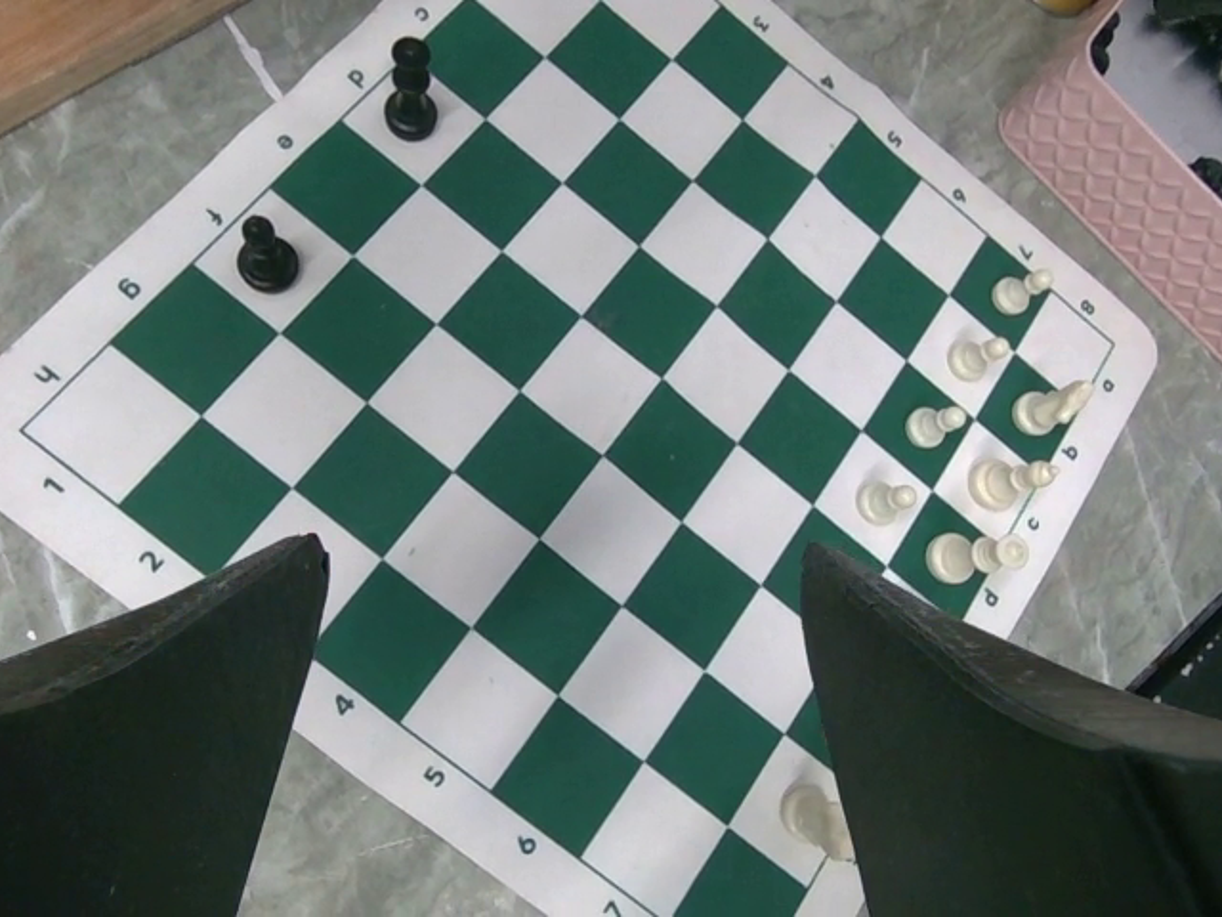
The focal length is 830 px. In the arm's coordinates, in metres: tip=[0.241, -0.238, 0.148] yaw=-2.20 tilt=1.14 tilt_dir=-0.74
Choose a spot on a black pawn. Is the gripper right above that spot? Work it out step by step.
Black pawn: pixel (266, 258)
Going straight down, the gripper lands at: (480, 608)
Offset right in the picture: about -0.075 m
Offset up in the picture: about 0.107 m
Picture right, in the arm's axes = (cos(yaw), sin(yaw)) = (cos(-2.20), sin(-2.20)) = (-0.589, -0.808)
Picture up, in the arm's axes = (-sin(yaw), cos(yaw)) = (0.808, -0.589)
Move = offset right * picture right + offset up * picture up = -0.075 * (-0.589, -0.808) + 0.107 * (0.808, -0.589) = (0.131, -0.002) m
New position = tip + move = (0.241, -0.238) + (0.131, -0.002) = (0.372, -0.240) m
Distance to move = sqrt(0.131^2 + (-0.002)^2) = 0.131 m
Lined up (within 0.02 m)? 0.131 >= 0.02, so no
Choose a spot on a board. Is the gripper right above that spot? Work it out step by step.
Board: pixel (581, 377)
Going straight down, the gripper lands at: (480, 608)
Offset right in the picture: about 0.032 m
Offset up in the picture: about 0.082 m
Picture right, in the arm's axes = (cos(yaw), sin(yaw)) = (cos(-2.20), sin(-2.20)) = (-0.589, -0.808)
Picture up, in the arm's axes = (-sin(yaw), cos(yaw)) = (0.808, -0.589)
Move = offset right * picture right + offset up * picture up = 0.032 * (-0.589, -0.808) + 0.082 * (0.808, -0.589) = (0.047, -0.074) m
New position = tip + move = (0.241, -0.238) + (0.047, -0.074) = (0.288, -0.312) m
Distance to move = sqrt(0.047^2 + (-0.074)^2) = 0.088 m
Lined up (within 0.02 m)? 0.088 >= 0.02, so no
